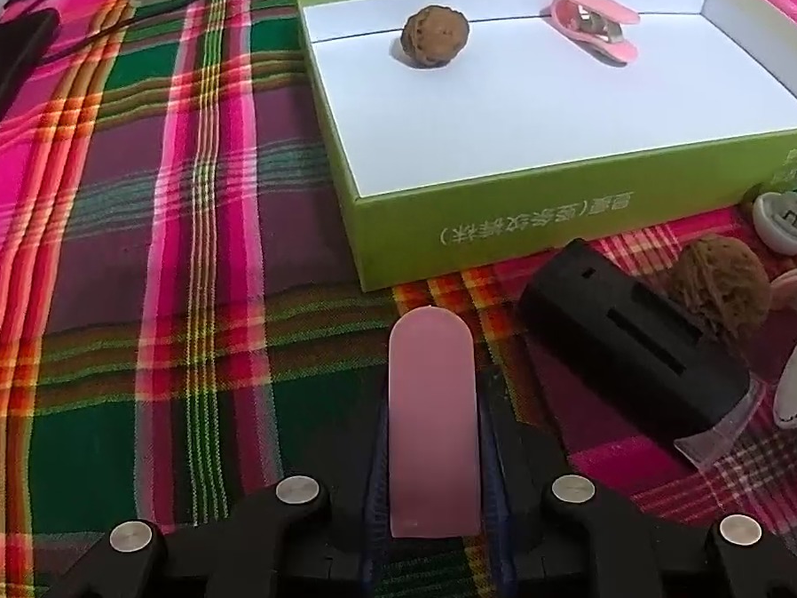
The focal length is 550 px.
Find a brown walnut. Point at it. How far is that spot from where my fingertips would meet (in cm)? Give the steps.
Where the fingertips would meet: at (429, 387), depth: about 13.1 cm
Brown walnut: at (433, 38), depth: about 21.1 cm
Ahead = object depth - fingertip depth = 21.1 - 13.1 = 8.0 cm
Right of the fingertips: about 0.1 cm
Down from the fingertips: about -11.8 cm
Total distance = sqrt(ahead^2 + right^2 + down^2) = sqrt(8.0^2 + 0.1^2 + (-11.8)^2) = 14.3 cm
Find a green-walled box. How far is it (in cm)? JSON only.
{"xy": [519, 219], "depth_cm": 14.7}
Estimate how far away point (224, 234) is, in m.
0.166
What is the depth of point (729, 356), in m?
0.120
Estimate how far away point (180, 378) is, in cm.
13.4
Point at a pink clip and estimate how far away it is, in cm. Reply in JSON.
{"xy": [593, 27], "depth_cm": 23.8}
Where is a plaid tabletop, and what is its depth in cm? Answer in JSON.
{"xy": [94, 263], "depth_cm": 15.6}
